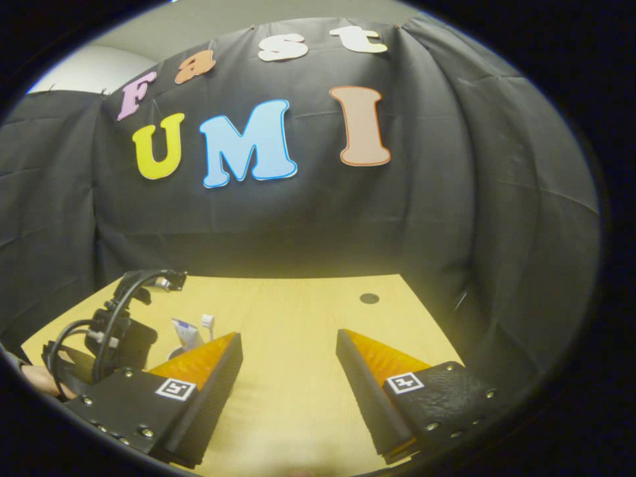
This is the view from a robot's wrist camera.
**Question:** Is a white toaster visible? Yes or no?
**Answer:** No

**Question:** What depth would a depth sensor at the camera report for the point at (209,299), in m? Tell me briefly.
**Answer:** It's about 0.535 m away.

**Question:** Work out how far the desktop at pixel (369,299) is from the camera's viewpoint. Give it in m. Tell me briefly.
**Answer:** Close to 0.554 m.

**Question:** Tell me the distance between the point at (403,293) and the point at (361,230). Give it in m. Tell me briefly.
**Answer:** My estimate is 0.254 m.

